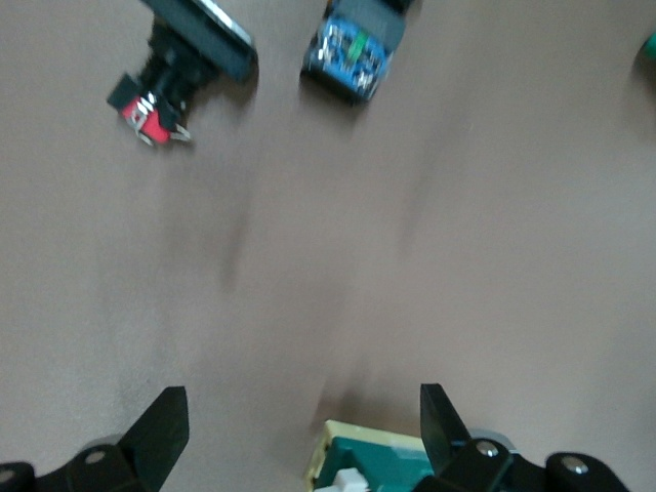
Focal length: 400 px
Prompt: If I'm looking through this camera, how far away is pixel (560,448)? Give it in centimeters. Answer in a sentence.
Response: Relative to the camera, pixel (560,448) sits at a depth of 29.5 centimeters.

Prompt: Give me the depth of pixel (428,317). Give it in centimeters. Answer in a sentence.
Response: From the viewpoint of this photo, pixel (428,317) is 24.4 centimeters away.

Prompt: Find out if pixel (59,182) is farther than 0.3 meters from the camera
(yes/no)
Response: no

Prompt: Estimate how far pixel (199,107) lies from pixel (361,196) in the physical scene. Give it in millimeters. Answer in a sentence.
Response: From pixel (361,196) to pixel (199,107) it is 93 millimeters.

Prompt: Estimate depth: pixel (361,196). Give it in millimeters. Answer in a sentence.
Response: The distance from the camera to pixel (361,196) is 218 millimeters.

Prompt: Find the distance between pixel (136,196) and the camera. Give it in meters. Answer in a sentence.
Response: In camera coordinates, pixel (136,196) has a depth of 0.190 meters.

